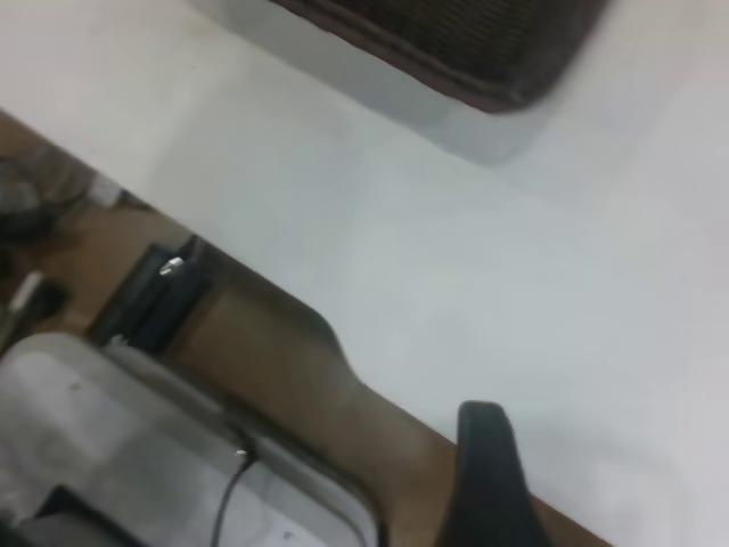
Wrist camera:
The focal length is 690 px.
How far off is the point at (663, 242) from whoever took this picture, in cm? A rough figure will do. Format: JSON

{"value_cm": 47}

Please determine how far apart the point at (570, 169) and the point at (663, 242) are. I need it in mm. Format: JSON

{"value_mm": 79}

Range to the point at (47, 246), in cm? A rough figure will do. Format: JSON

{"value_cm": 146}

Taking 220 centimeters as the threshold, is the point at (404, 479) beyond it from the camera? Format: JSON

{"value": false}

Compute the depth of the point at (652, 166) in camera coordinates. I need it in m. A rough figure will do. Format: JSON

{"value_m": 0.48}

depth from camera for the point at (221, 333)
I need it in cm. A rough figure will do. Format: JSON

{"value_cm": 137}

